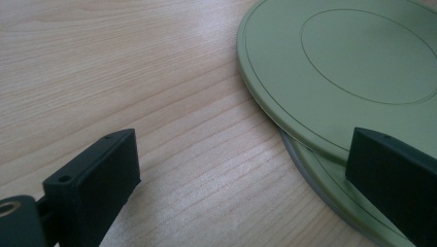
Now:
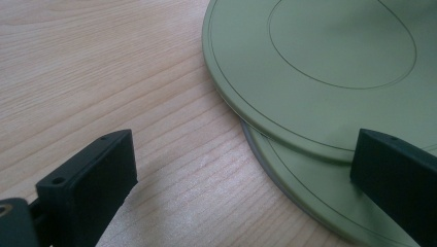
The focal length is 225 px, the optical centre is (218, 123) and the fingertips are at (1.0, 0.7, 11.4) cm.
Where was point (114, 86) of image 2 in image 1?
[151, 89]
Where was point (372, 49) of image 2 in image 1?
[404, 67]
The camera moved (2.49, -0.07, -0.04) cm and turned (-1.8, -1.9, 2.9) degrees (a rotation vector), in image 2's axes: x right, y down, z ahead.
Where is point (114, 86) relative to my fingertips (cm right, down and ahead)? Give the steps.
In image 1: (151, 89)
Lens distortion: small
With the camera's turn undone = (151, 89) rotated by (1.8, 1.9, -2.9) degrees = (157, 85)
Parallax in x = 157 - 114 = 43 px
Pixels from centre = 157 - 218 = -61 px
Depth = (focal length · move right - pixels from centre · move ahead) / parallax = (225 · 2.49 - (-61) · (-0.04)) / 43 = (560.25 - 2.44) / 43 = 557.81 / 43 = 13.0 cm
Right of the camera = (x - centre x) · depth / focal length = (114 - 218) · 13.0 / 225 = -6.0 cm
Down from the camera = (y - centre y) · depth / focal length = (86 - 123) · 13.0 / 225 = -2.1 cm
Offset = (right, down, depth) - fingertips = (-6.0, -2.1, 13.0) - (1.0, 0.7, 11.4) = (-7.0, -2.8, 1.6) cm
Between the fingers? no
